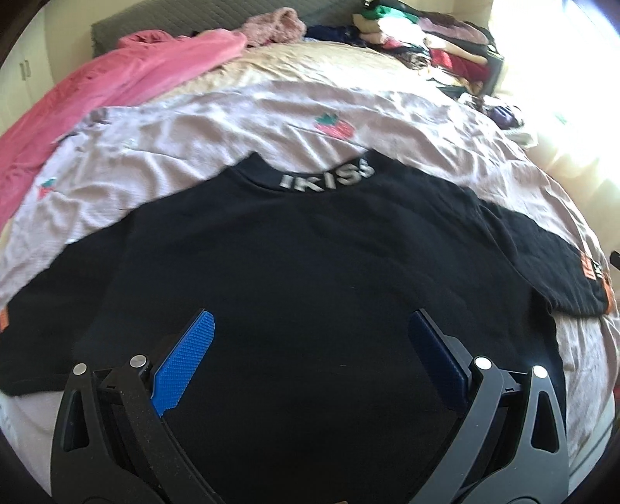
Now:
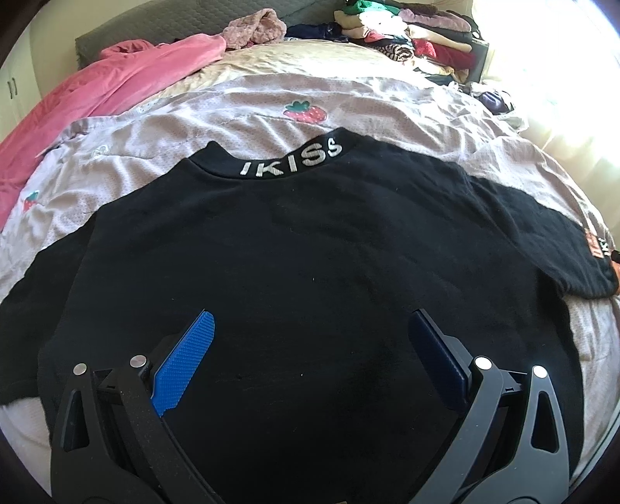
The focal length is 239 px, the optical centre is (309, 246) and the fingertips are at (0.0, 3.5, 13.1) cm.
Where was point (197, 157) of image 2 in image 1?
[241, 166]
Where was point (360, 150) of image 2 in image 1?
[389, 173]
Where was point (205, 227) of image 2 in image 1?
[254, 235]
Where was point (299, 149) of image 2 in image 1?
[334, 167]
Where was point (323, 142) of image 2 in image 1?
[356, 163]
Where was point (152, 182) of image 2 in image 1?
[196, 187]
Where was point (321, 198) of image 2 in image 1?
[355, 216]
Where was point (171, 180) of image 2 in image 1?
[215, 187]
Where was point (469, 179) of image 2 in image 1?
[479, 203]
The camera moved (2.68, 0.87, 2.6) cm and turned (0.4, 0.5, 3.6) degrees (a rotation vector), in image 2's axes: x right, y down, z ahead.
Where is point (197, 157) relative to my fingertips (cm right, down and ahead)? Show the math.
In image 1: (241, 166)
Lens distortion: too large to triangulate
Depth ≈ 18.5 cm
Right of the camera ≈ -9.9 cm
Down from the camera ≈ -7.9 cm
From the fingertips = (right, down, depth) - fingertips = (-9.9, -7.9, 18.5) - (0.0, 3.5, 13.1) = (-9.9, -11.4, 5.4) cm
Between the fingers? no
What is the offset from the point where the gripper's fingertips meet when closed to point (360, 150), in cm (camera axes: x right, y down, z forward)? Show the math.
In image 1: (389, 173)
Lens distortion: small
Corrected for the turn = (389, 173) rotated by (-0.4, -0.5, -3.6) degrees = (382, 170)
Disparity in x = 382 - 360 = 22 px
Pixels from centre = 382 - 309 = 73 px
Depth = (focal length · move right - pixels from centre · move ahead) / disparity = (239 · 2.68 - 73 · 2.6) / 22 = (640.52 - 189.8) / 22 = 450.72 / 22 = 20.5 cm
Right of the camera ≈ 4.8 cm
Down from the camera ≈ -9.0 cm
From the fingertips = (right, down, depth) - fingertips = (4.8, -9.0, 20.5) - (0.0, 3.5, 13.1) = (4.8, -12.5, 7.4) cm
Between the fingers? no
